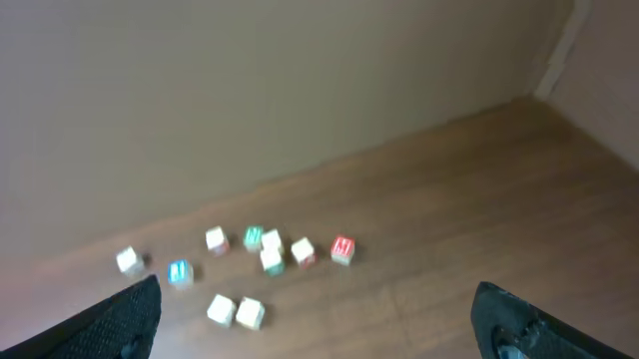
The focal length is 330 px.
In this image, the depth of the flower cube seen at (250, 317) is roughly 18.7 inches.
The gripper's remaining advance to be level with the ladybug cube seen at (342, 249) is 13.9 inches.
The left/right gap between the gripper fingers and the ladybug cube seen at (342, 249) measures 1.6 inches to the right.
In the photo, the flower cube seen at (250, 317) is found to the left of the gripper.
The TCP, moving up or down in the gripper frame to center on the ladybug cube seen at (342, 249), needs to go 9.8 inches down.
